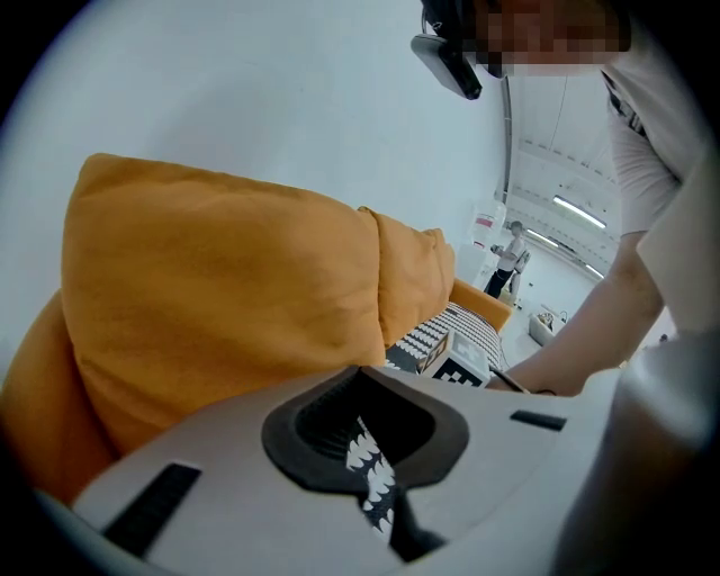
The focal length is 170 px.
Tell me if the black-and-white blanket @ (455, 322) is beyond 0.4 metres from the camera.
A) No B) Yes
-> B
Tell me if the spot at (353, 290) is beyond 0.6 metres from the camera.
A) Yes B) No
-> B
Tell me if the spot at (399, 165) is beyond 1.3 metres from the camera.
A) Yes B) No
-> B
